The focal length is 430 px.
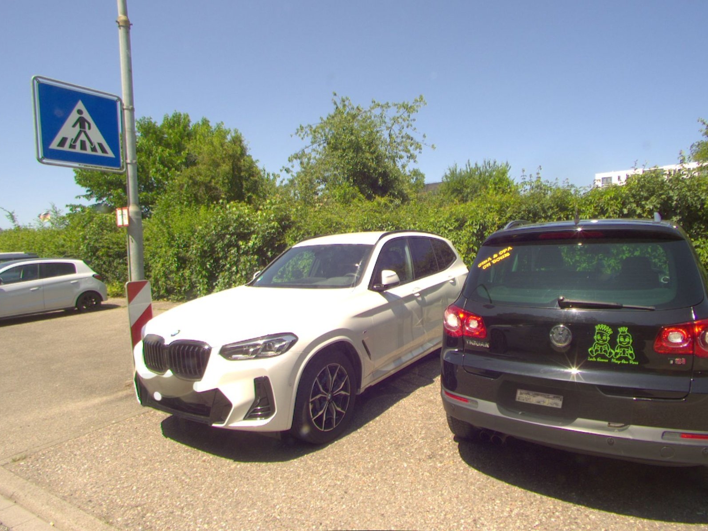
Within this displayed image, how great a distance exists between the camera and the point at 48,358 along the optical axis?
6963mm

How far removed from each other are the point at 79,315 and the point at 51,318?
56 centimetres

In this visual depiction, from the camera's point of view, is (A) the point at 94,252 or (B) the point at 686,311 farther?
(A) the point at 94,252

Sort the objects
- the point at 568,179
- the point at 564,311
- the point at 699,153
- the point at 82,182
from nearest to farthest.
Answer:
the point at 564,311
the point at 568,179
the point at 699,153
the point at 82,182

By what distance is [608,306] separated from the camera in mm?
2273

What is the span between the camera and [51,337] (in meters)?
8.53

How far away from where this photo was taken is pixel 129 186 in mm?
25427

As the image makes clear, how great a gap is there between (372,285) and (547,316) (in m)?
1.90

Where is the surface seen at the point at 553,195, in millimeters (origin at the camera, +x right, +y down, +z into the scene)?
(3561, -1191, 7617)

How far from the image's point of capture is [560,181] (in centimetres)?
751

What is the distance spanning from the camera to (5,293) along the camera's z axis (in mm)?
10440

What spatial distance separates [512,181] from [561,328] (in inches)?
1031

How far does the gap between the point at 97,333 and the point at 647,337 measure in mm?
9213

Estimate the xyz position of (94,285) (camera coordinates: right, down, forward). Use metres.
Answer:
(-6.92, 0.51, 11.90)

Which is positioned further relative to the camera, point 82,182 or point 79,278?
point 82,182

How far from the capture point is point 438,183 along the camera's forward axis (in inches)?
1129

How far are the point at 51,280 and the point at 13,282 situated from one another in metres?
0.75

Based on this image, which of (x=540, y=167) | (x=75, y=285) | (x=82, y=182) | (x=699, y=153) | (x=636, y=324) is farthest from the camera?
(x=82, y=182)

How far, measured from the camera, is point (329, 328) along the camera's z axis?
11.4ft

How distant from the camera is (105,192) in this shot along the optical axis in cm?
2575

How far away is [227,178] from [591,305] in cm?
1586

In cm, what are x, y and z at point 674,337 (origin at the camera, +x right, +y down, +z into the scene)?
(166, 36, 218)

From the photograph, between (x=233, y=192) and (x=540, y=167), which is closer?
(x=540, y=167)
